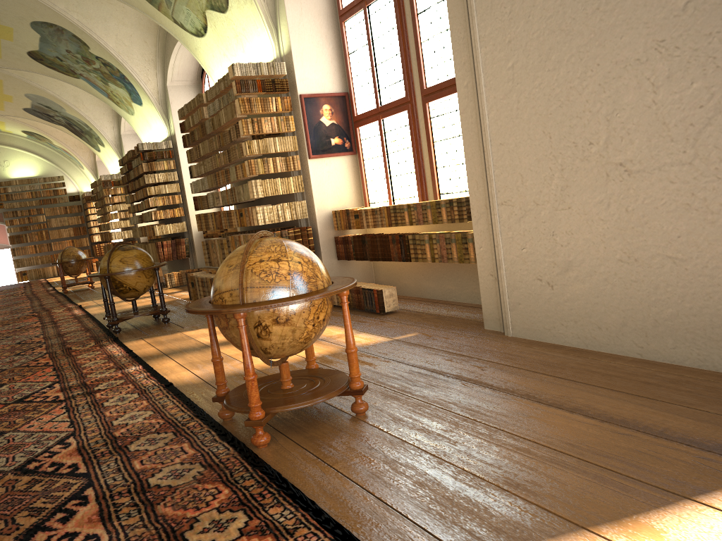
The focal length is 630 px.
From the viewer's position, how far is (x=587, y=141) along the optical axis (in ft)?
16.7

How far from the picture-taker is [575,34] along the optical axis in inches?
197

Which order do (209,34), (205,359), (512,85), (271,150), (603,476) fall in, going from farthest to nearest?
(209,34) > (271,150) > (205,359) > (512,85) > (603,476)

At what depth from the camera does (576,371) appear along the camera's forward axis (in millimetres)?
4927

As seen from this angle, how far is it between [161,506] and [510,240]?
4.00 meters

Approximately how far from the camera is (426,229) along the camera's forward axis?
9.00 metres

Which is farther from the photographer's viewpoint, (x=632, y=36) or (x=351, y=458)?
(x=632, y=36)

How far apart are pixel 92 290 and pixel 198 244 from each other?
4.68 metres

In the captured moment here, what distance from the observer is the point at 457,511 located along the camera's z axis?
3053 millimetres

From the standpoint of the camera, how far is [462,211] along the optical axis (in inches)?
283

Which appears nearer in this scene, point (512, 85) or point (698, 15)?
point (698, 15)

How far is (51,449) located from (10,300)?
17.2 meters

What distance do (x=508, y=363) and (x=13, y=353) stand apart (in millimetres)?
7641

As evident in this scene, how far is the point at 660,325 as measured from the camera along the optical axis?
482 cm

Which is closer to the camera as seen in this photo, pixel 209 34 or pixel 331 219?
pixel 331 219

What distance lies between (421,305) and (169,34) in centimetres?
1066

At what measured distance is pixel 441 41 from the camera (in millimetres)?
7936

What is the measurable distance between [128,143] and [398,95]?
1730 cm

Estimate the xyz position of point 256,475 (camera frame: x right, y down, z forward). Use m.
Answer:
(-0.62, 1.15, 3.73)

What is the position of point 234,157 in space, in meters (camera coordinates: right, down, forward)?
(-2.00, -1.99, 9.89)

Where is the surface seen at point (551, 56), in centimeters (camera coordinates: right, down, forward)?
(160, -190, 525)

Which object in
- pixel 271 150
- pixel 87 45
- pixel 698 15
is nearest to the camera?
pixel 698 15

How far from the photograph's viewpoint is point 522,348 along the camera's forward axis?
19.1 feet
